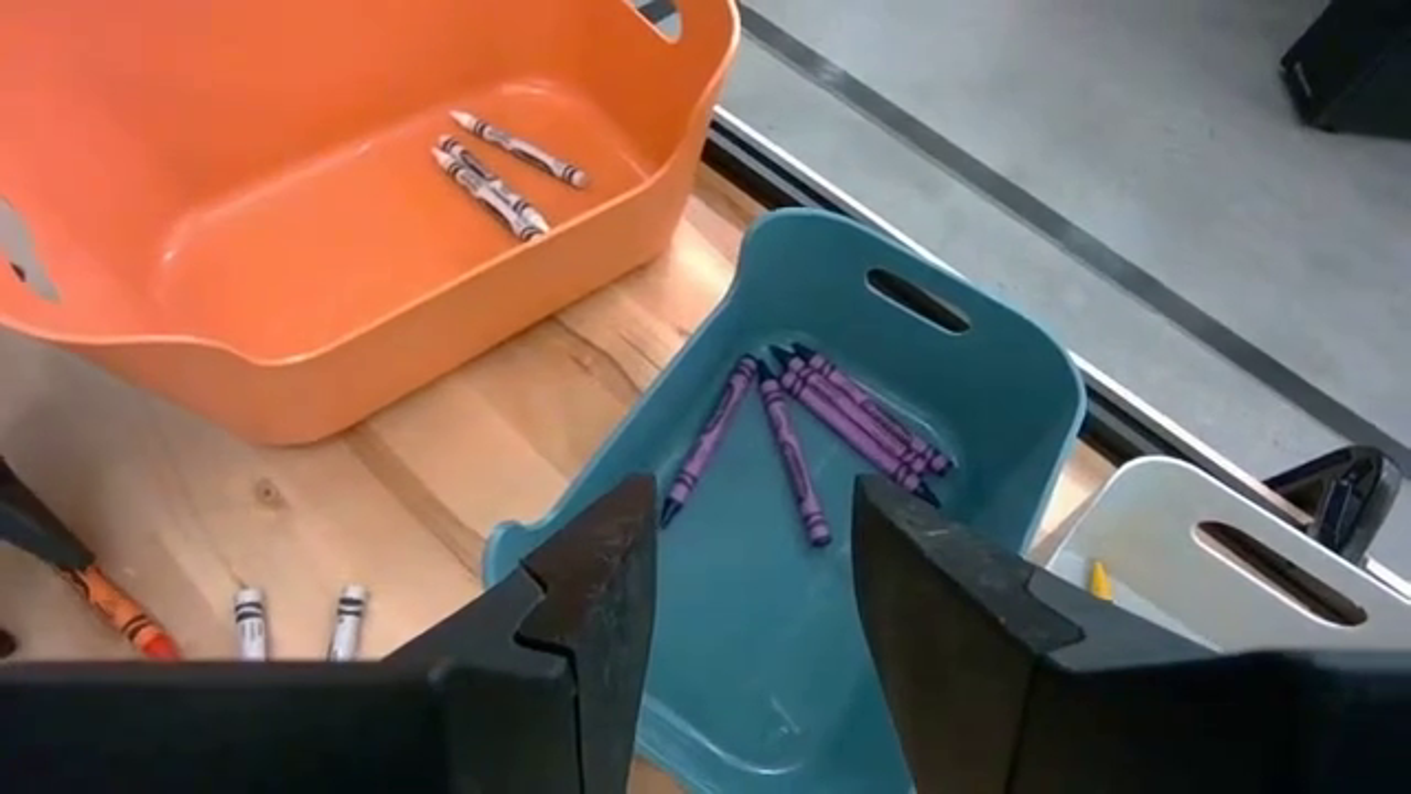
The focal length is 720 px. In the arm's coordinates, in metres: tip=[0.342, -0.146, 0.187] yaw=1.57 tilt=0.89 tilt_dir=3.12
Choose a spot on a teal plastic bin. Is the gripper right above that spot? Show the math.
Teal plastic bin: at (766, 720)
Spot straight below the gripper: (716, 694)
Offset right in the image ≈ 0.019 m
Offset up in the image ≈ -0.009 m
Image right, in the arm's axes = (cos(yaw), sin(yaw)) = (cos(1.57), sin(1.57)) = (0.001, 1.000)
Image up, in the arm's axes = (-sin(yaw), cos(yaw)) = (-1.000, 0.001)
Move = offset right × image right + offset up × image up = 0.019 × (0.001, 1.000) + (-0.009) × (-1.000, 0.001) = (0.009, 0.019) m
Target = tip + move = (0.342, -0.146) + (0.009, 0.019) = (0.351, -0.127) m
Length of the move = √(0.009² + 0.019²) = 0.021 m
Lined up (within 0.02 m)? 0.021 ≥ 0.02, so no
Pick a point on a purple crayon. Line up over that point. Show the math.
Purple crayon: at (741, 376)
Spot straight below the gripper: (716, 694)
Offset right in the image ≈ 0.012 m
Offset up in the image ≈ 0.136 m
Image right, in the arm's axes = (cos(yaw), sin(yaw)) = (cos(1.57), sin(1.57)) = (0.001, 1.000)
Image up, in the arm's axes = (-sin(yaw), cos(yaw)) = (-1.000, 0.001)
Move = offset right × image right + offset up × image up = 0.012 × (0.001, 1.000) + 0.136 × (-1.000, 0.001) = (-0.136, 0.012) m
Target = tip + move = (0.342, -0.146) + (-0.136, 0.012) = (0.206, -0.134) m
Length of the move = √((-0.136)² + 0.012²) = 0.137 m
Lined up already (within 0.02 m)? 0.137 ≥ 0.02, so no
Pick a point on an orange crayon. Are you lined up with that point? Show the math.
Orange crayon: at (124, 616)
Spot straight below the gripper: (716, 694)
Offset right in the image ≈ -0.226 m
Offset up in the image ≈ 0.023 m
Image right, in the arm's axes = (cos(yaw), sin(yaw)) = (cos(1.57), sin(1.57)) = (0.001, 1.000)
Image up, in the arm's axes = (-sin(yaw), cos(yaw)) = (-1.000, 0.001)
Move = offset right × image right + offset up × image up = -0.226 × (0.001, 1.000) + 0.023 × (-1.000, 0.001) = (-0.023, -0.226) m
Target = tip + move = (0.342, -0.146) + (-0.023, -0.226) = (0.319, -0.372) m
Length of the move = √((-0.023)² + (-0.226)²) = 0.227 m
Lined up (within 0.02 m)? 0.227 ≥ 0.02, so no
